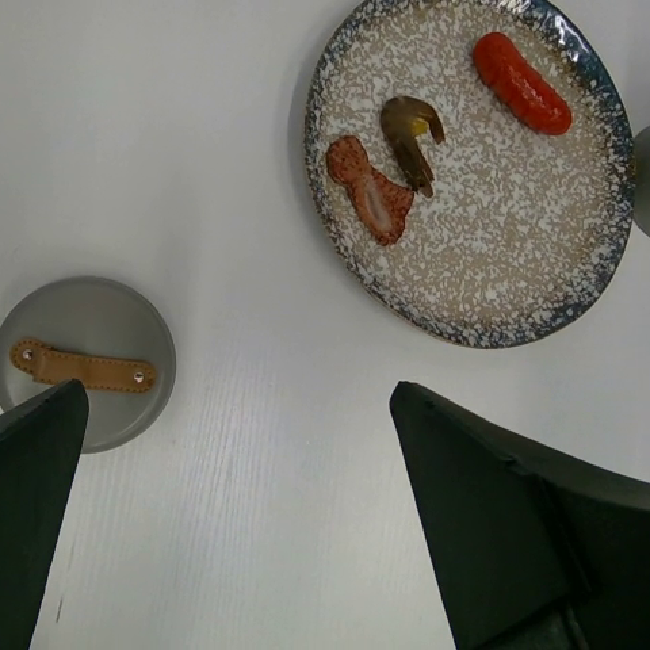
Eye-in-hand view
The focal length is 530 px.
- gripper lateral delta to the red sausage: 18.3 cm to the right.
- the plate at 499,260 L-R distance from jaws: 18.7 cm to the right.
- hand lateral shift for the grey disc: 9.0 cm to the left.
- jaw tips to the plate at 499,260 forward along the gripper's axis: 21.4 cm.
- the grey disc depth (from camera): 31.2 cm.
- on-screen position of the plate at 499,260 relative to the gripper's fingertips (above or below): Above.
